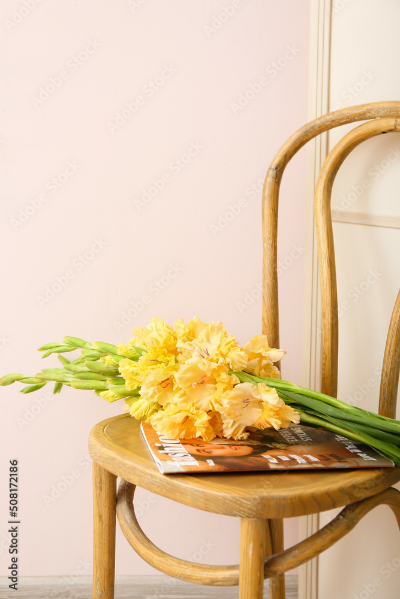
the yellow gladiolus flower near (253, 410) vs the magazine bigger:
the magazine
